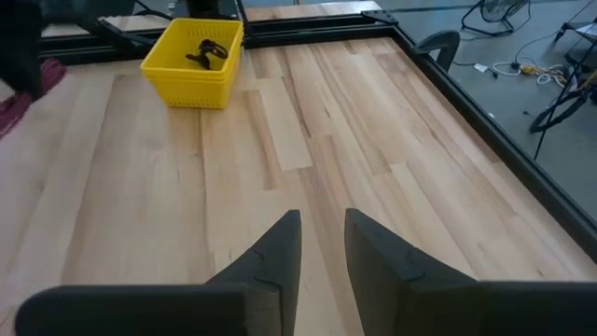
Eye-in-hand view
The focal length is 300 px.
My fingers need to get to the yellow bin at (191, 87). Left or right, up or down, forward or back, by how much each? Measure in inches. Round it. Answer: left by 6 inches / up by 1 inch / forward by 13 inches
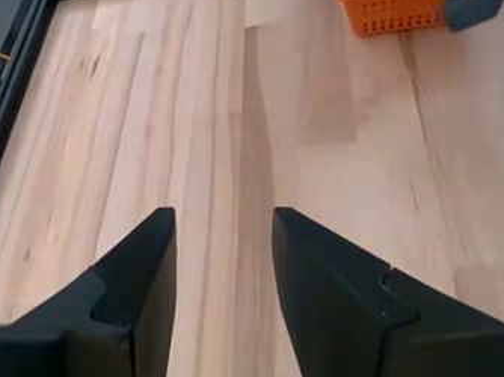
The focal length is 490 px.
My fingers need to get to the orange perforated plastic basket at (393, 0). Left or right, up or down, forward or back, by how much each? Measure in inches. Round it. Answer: right by 6 inches / up by 1 inch / forward by 12 inches
